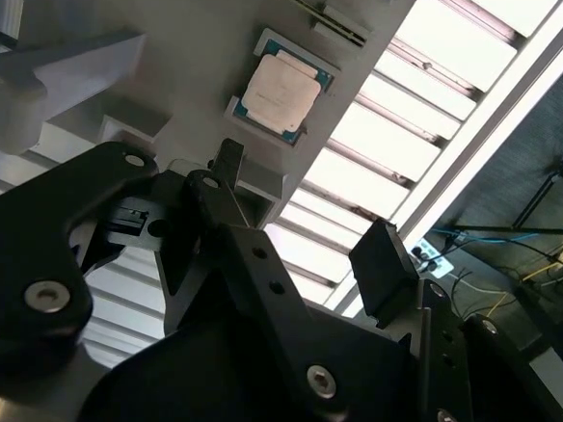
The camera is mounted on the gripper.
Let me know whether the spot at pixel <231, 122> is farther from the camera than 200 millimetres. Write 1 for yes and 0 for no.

1

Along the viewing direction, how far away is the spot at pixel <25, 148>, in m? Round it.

about 0.15 metres

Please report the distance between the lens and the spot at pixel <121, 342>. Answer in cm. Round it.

about 41 centimetres

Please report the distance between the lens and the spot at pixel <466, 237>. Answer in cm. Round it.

about 123 centimetres

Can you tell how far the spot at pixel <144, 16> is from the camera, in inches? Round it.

about 10 inches

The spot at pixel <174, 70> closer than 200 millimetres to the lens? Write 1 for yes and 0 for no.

0

